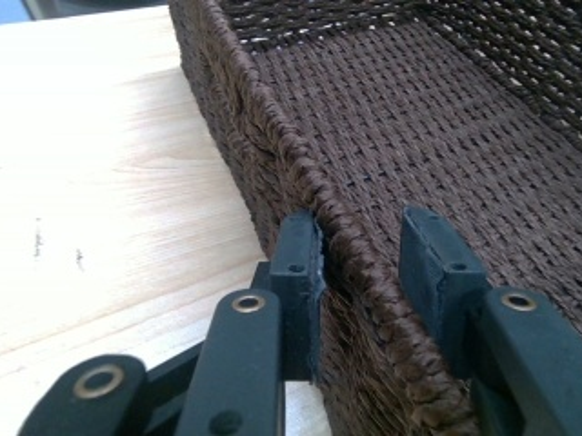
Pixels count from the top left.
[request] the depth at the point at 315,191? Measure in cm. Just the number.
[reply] 9.5
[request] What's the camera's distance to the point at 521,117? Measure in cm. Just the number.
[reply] 28.1
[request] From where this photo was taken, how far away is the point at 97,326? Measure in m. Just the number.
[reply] 0.199
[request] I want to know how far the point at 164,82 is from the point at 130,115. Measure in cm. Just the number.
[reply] 4.9
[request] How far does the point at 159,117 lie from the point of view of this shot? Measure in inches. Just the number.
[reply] 12.1
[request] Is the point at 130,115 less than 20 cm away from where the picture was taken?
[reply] No.
